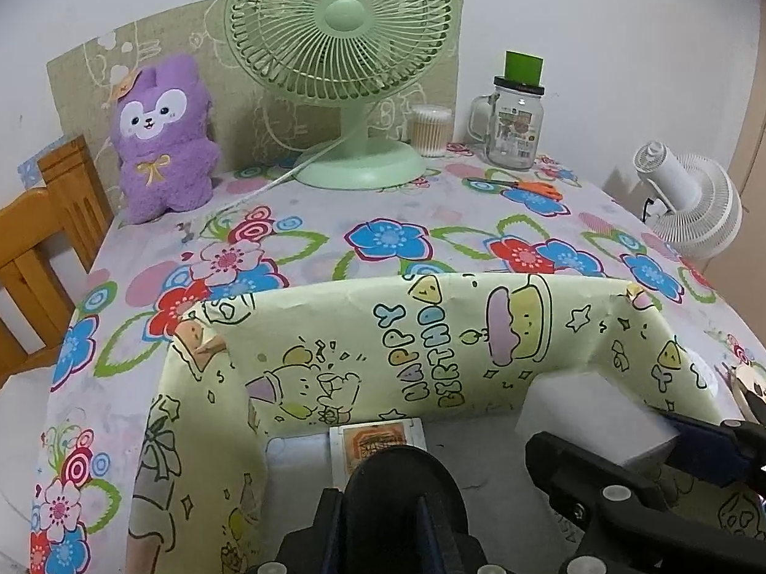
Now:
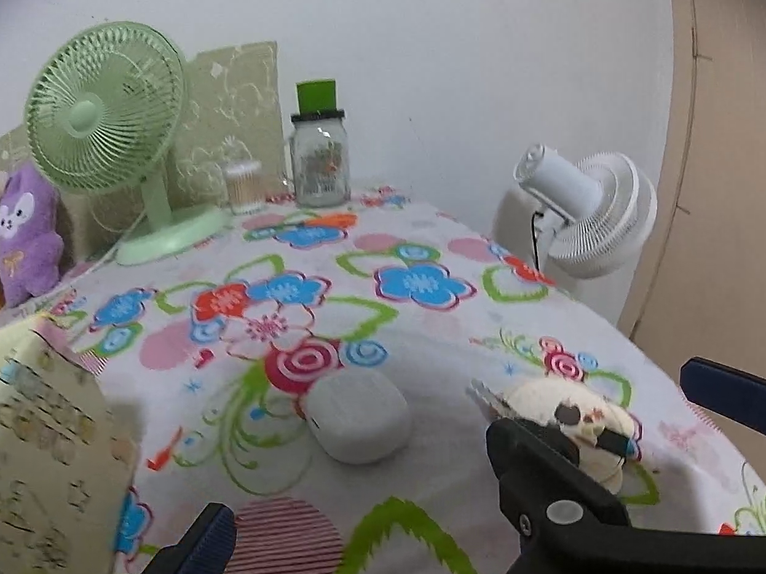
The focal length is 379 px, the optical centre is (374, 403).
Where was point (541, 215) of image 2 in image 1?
[651, 202]
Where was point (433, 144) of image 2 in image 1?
[571, 121]
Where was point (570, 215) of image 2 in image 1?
[673, 206]
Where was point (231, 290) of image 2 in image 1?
[520, 246]
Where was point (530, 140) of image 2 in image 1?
[639, 130]
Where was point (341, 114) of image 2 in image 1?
[541, 90]
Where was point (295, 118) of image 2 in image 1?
[498, 82]
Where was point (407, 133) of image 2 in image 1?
[554, 107]
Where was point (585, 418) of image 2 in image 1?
[765, 393]
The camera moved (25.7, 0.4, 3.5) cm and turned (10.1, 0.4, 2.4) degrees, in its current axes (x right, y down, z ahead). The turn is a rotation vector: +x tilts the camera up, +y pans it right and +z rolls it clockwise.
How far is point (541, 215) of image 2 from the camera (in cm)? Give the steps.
Match in image 1: (651, 202)
Lens distortion: too large to triangulate
Depth by eye ≈ 59.6 cm
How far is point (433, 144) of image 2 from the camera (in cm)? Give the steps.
Match in image 1: (571, 121)
Lens distortion: too large to triangulate
Depth by eye ≈ 57.8 cm
